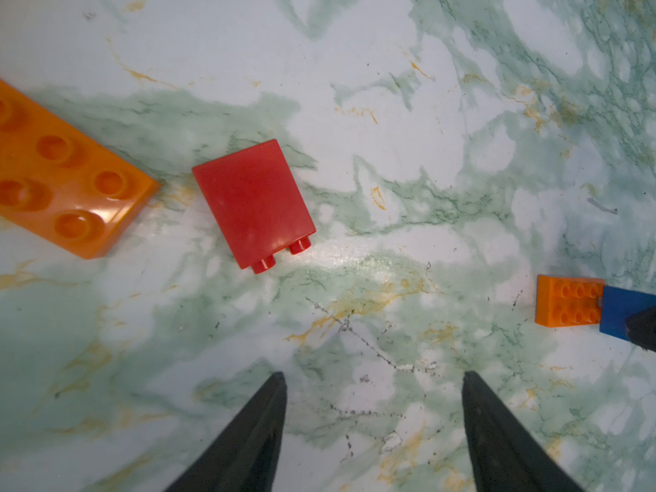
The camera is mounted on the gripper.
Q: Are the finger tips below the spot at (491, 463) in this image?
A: No.
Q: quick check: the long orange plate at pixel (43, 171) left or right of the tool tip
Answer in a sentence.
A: With the gripper as reference, the long orange plate at pixel (43, 171) sits to the left.
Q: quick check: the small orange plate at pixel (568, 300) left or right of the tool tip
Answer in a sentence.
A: With the gripper as reference, the small orange plate at pixel (568, 300) sits to the right.
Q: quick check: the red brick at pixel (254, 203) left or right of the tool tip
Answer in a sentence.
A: With the gripper as reference, the red brick at pixel (254, 203) sits to the left.
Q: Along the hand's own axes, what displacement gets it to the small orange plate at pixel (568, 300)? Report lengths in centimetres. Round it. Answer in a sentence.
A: Measured from the fingertips in gripper coordinates, the small orange plate at pixel (568, 300) lies 14 centimetres right, 4 centimetres down and 9 centimetres forward.
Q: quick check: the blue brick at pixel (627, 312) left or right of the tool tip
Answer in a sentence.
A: With the gripper as reference, the blue brick at pixel (627, 312) sits to the right.
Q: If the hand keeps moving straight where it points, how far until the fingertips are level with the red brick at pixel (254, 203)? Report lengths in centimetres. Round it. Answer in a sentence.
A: The remaining forward travel before the fingers are even with the red brick at pixel (254, 203) is 4 centimetres.
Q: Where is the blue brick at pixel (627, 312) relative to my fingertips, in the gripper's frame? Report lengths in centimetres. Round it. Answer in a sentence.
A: Measured from the fingertips in the gripper's frame, the blue brick at pixel (627, 312) lies 17 centimetres right, 4 centimetres down and 8 centimetres forward.
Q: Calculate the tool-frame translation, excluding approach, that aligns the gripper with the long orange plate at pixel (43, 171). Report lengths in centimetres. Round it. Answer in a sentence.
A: The sideways and vertical offset from the gripper's axis to the long orange plate at pixel (43, 171) is 10 centimetres left and 7 centimetres up.
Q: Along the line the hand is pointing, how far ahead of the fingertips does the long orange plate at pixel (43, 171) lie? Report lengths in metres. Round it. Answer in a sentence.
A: The forward offset of the long orange plate at pixel (43, 171) from the gripper's fingertips along the approach axis is 0.02 metres.
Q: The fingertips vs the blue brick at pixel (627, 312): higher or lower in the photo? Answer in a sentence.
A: In the photo, the fingertips appear lower than the blue brick at pixel (627, 312).
